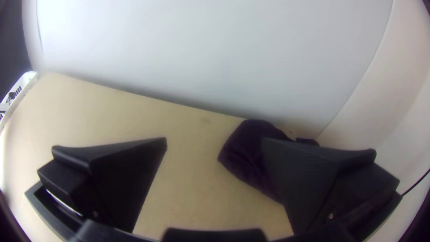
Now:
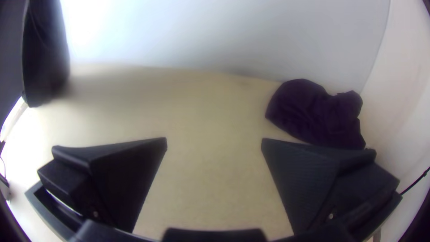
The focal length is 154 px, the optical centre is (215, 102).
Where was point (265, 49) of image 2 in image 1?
[233, 79]
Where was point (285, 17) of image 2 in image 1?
[258, 50]
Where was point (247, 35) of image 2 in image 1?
[216, 65]
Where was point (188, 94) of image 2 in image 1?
[151, 129]
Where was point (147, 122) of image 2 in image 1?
hidden
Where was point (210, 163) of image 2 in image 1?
[165, 199]
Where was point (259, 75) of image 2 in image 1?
[226, 102]
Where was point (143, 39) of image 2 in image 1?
[116, 56]
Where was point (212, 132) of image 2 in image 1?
[168, 172]
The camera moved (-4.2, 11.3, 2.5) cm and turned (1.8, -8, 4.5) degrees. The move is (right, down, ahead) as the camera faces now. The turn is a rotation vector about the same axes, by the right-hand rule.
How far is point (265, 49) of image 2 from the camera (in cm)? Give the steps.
In image 1: (233, 79)
Lens distortion: too large to triangulate
Depth by eye ≈ 48.7 cm
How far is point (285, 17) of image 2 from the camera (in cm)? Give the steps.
In image 1: (258, 50)
Lens distortion: too large to triangulate
Depth by eye ≈ 40.1 cm
